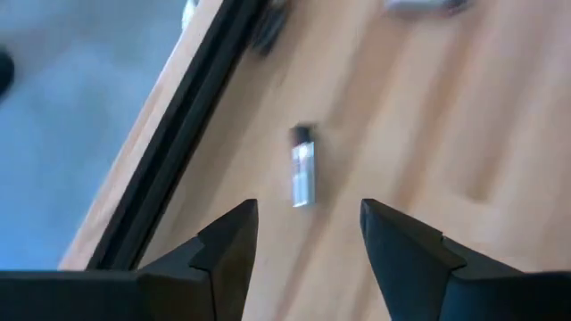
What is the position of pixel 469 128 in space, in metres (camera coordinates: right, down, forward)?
(0.116, -0.022, 0.182)

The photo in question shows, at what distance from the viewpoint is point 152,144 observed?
166 mm

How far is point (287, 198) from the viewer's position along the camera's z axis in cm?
17.9

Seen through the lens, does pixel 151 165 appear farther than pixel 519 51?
No

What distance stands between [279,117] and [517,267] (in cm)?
17.2

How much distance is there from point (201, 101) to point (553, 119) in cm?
22.0

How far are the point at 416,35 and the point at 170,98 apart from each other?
0.16 m

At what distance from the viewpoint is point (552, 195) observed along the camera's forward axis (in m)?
0.18

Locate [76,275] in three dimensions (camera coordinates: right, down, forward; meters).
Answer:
(-0.026, 0.014, 0.035)

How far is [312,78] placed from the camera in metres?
0.19

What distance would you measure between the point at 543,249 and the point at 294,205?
15.4 cm

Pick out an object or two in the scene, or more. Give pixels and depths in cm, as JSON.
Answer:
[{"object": "black frame rail", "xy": [192, 134], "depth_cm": 17.1}, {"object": "silvery battery", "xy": [303, 175], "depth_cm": 18.0}]

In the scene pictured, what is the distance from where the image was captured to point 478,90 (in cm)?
18.4

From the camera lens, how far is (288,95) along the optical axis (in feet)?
0.61

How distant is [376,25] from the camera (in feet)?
0.62

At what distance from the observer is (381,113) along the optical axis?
0.603 feet

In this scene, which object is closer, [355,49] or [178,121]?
[178,121]
